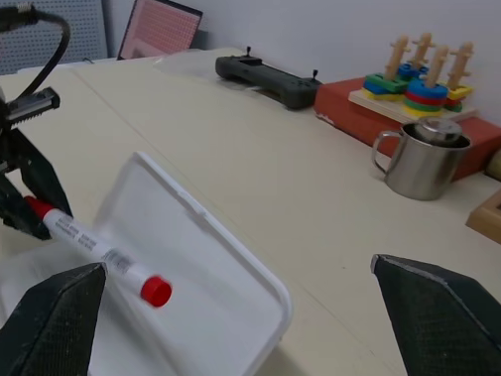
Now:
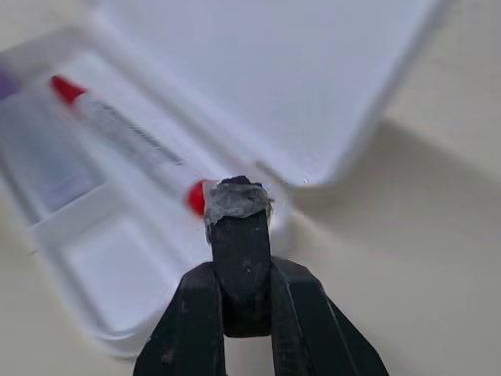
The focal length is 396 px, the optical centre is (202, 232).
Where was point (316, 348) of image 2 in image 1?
on the gripper
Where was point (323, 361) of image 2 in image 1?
on the gripper
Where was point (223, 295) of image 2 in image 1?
on the gripper
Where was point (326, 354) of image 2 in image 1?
on the gripper
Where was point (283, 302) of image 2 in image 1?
on the gripper
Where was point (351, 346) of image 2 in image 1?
on the gripper
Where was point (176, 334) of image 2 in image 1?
on the gripper
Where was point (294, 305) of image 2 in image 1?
on the gripper
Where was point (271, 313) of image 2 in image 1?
on the gripper
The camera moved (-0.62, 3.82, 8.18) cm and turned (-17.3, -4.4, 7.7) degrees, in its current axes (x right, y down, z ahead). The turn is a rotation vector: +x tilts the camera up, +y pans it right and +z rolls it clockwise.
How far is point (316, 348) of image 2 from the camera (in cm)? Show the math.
Match in image 1: it moves with the camera, so can't triangulate
Depth by eye ≈ 6.5 cm
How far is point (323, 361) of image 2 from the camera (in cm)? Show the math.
Match in image 1: it moves with the camera, so can't triangulate
Depth by eye ≈ 6.3 cm
